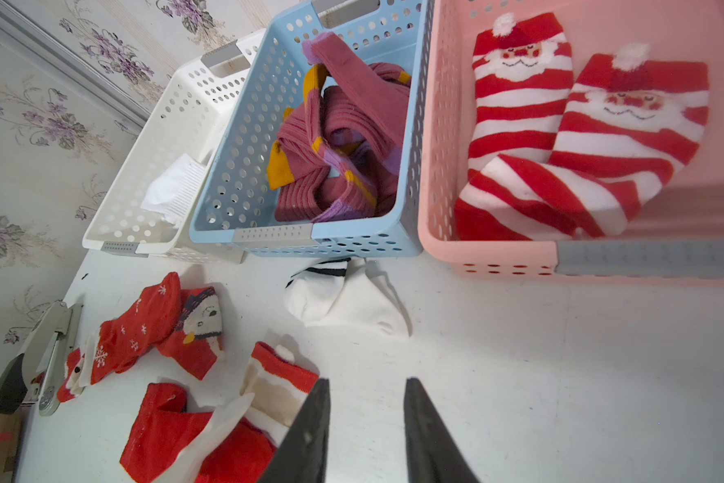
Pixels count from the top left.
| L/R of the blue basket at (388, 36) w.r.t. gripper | Right |
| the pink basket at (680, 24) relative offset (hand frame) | 10.0 in right; 5.2 in up; 8.2 in forward |
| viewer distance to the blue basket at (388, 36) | 13.7 in |
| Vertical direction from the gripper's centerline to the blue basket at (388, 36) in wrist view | Up |
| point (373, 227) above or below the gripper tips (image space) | Above |
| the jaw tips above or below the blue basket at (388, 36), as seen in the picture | Below |
